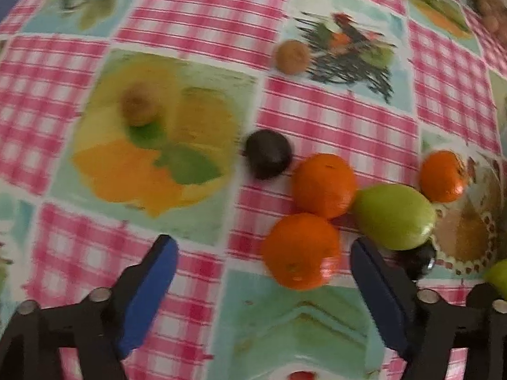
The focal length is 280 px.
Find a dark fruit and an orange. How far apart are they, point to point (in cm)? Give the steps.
Dark fruit: pixel (268, 149), depth ≈ 14.8 cm
Orange: pixel (300, 250), depth ≈ 12.1 cm
Offset in the image plane ≈ 4.9 cm
Depth offset = 14.8 − 12.1 = 2.7 cm
Distance = √(offset in the image plane² + depth offset²) = √(4.9² + 2.7²) = 5.6 cm
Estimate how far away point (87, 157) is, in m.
0.15
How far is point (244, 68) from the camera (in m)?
0.18
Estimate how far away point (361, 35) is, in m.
0.21
